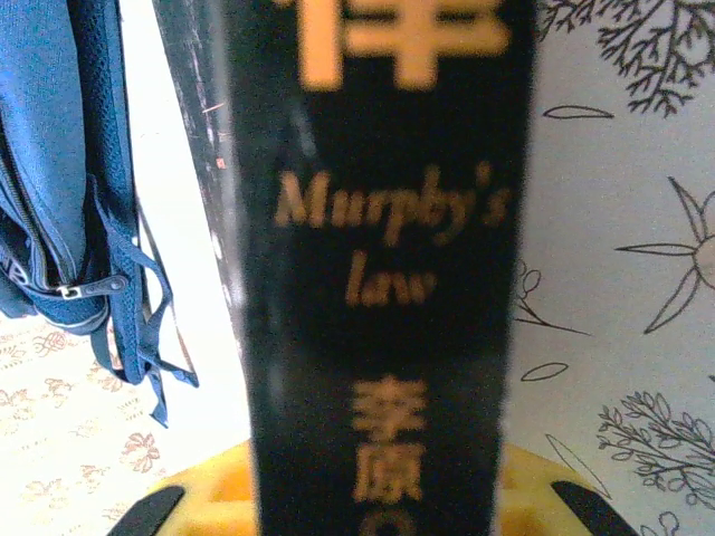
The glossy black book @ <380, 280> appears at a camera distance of 4.5 centimeters.
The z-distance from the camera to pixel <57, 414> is 64.1 centimeters.
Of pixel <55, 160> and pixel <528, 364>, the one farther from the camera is pixel <55, 160>.
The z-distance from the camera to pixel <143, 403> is 70.8 centimeters.
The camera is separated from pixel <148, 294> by 33.4 centimeters.
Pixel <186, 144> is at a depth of 18.6 centimeters.
